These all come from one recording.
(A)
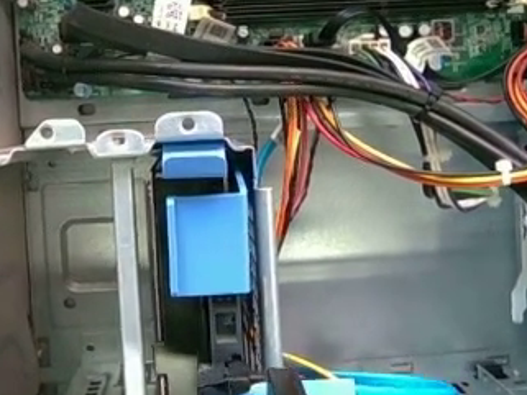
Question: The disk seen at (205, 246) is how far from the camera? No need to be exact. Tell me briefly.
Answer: 17 centimetres from the camera.

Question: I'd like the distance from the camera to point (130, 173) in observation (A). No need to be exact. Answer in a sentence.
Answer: Its depth is about 17 centimetres.

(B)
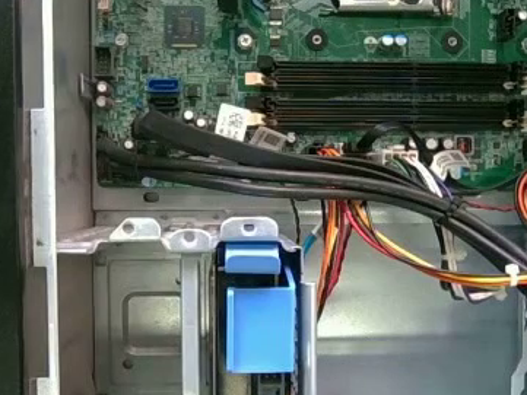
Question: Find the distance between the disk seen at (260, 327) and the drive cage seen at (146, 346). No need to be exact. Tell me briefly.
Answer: About 17 centimetres.

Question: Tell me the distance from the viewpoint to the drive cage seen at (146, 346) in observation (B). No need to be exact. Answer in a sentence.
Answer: It's roughly 33 centimetres from the lens.

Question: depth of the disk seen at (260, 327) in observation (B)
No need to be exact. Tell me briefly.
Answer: Approximately 18 centimetres.

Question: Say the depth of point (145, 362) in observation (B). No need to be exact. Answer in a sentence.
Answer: It's 33 centimetres away.

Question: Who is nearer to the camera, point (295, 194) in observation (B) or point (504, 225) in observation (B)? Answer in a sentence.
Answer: It's point (295, 194) in observation (B).

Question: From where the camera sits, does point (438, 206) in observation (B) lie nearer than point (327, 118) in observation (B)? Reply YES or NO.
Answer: YES

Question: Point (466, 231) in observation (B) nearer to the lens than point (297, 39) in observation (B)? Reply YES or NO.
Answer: YES

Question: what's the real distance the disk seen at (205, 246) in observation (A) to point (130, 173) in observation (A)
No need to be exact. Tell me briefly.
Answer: Somewhere around 3 centimetres.

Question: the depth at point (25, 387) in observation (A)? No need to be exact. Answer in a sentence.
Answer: That's 28 centimetres.

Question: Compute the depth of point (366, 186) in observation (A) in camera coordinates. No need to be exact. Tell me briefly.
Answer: Estimated at 34 centimetres.

